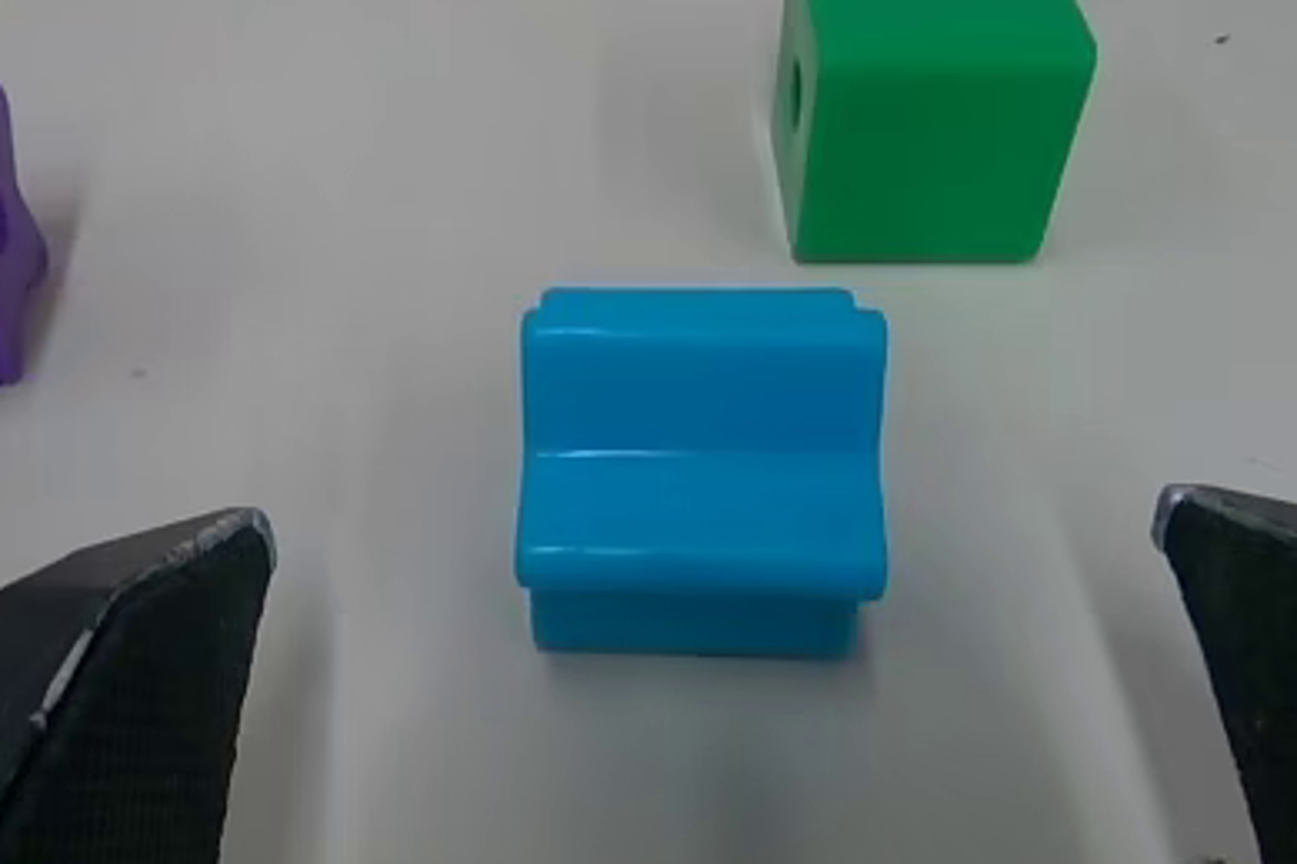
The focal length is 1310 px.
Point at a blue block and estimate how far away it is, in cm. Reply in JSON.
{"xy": [698, 512], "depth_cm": 11.0}
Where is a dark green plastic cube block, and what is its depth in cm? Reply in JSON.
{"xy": [935, 71], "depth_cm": 14.1}
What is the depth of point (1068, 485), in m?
0.137
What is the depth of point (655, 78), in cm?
19.1
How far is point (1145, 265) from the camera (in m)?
0.164
